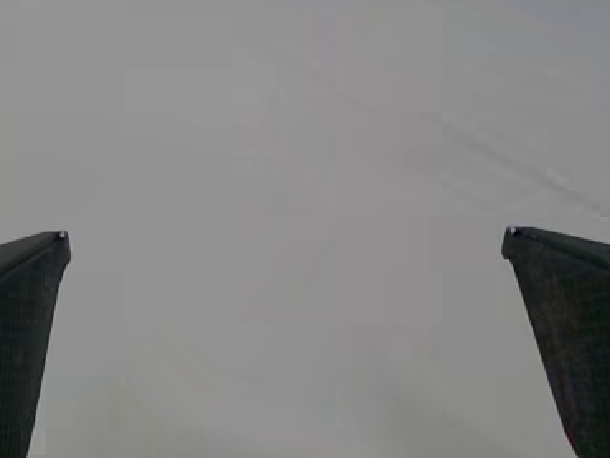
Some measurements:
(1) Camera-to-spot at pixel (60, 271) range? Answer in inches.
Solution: 3.9 inches.
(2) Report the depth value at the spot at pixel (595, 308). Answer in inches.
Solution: 3.4 inches.
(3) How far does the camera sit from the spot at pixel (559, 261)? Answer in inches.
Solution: 3.7 inches.
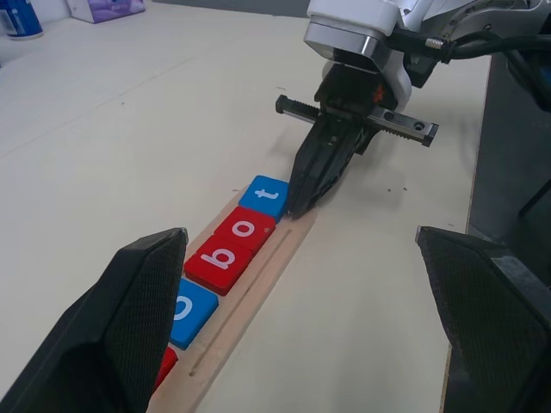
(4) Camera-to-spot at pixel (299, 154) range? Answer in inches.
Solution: 9.7 inches.
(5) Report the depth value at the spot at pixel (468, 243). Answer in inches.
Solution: 3.1 inches.
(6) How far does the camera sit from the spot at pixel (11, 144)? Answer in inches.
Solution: 13.3 inches.
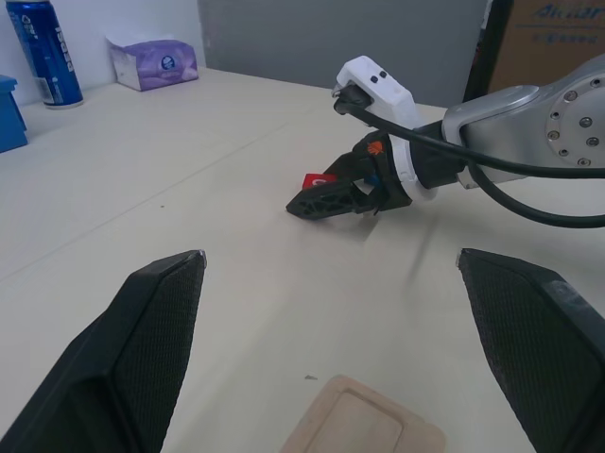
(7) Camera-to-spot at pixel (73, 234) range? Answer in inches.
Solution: 13.0 inches.
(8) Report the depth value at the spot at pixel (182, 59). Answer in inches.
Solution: 29.4 inches.
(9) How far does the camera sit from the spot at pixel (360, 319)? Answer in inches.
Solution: 9.8 inches.
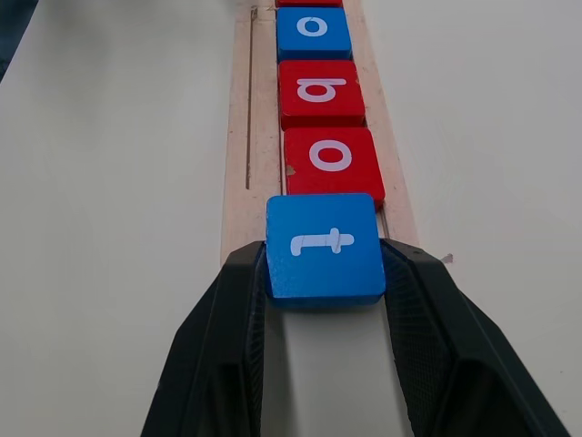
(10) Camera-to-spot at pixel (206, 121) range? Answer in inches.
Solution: 5.6 inches.
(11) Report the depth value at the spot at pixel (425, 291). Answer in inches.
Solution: 2.8 inches.
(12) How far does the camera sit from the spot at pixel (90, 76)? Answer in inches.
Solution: 6.2 inches.
